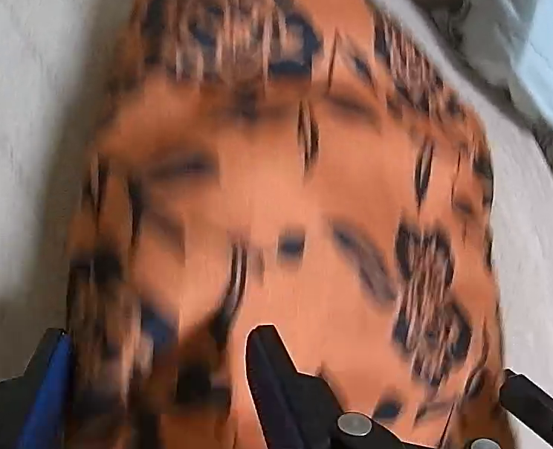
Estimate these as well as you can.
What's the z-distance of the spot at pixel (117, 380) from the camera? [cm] about 10.9 centimetres
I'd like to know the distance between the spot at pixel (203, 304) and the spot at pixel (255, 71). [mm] about 91 millimetres
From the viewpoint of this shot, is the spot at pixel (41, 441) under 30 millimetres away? nope
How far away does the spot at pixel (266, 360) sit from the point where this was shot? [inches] about 3.9 inches
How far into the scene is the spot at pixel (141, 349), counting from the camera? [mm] about 113 millimetres
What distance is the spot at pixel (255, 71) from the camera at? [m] about 0.166 metres
